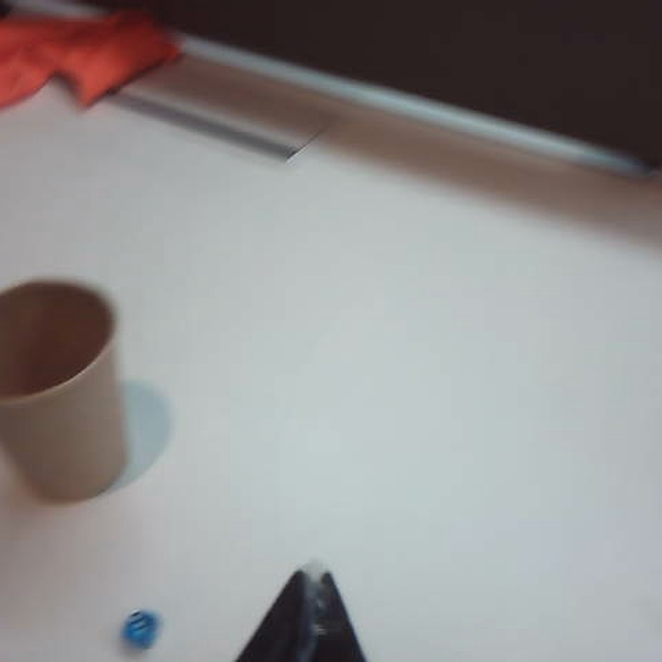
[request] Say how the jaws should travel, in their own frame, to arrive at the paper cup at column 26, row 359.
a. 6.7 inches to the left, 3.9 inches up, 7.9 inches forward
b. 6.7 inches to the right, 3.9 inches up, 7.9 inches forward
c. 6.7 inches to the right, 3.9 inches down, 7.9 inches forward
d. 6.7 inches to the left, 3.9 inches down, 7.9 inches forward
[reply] d
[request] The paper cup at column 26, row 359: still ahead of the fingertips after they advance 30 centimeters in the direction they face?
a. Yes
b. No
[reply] b
